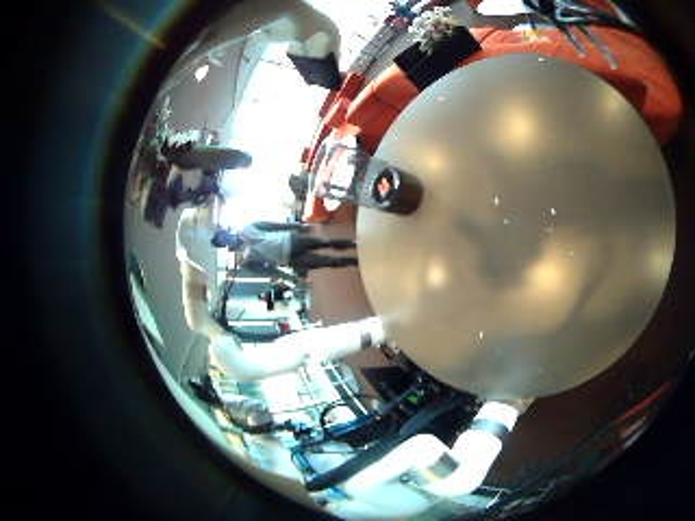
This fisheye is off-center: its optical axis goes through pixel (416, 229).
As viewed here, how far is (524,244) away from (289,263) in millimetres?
1761

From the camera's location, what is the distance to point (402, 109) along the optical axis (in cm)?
129.6

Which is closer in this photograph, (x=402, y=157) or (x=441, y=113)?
(x=441, y=113)

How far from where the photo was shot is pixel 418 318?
0.392 meters

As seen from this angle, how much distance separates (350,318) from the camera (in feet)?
6.927

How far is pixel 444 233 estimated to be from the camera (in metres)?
0.369

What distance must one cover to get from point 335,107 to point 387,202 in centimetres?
247.3

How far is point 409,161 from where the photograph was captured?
47.1 centimetres

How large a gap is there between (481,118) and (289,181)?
4890 millimetres

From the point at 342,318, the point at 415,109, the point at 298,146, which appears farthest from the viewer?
the point at 298,146

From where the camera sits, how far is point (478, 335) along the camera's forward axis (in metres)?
0.285

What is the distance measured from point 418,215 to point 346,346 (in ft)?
1.435

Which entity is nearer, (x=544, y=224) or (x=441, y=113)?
(x=544, y=224)

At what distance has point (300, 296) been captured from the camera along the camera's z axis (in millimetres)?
3709

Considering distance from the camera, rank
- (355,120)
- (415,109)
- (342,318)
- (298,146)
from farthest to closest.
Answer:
(298,146) → (342,318) → (355,120) → (415,109)

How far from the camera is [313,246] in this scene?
1425mm

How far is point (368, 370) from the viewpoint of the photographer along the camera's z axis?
0.443 meters

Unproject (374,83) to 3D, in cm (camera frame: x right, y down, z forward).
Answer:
(-37.5, -127.4, 108.5)

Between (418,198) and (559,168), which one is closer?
(559,168)

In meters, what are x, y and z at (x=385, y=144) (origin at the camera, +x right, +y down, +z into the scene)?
(-0.123, -0.325, 0.572)

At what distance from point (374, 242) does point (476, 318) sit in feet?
1.284

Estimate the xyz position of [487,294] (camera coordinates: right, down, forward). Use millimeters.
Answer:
(136, 126, 288)

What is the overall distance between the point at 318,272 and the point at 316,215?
1.373 meters
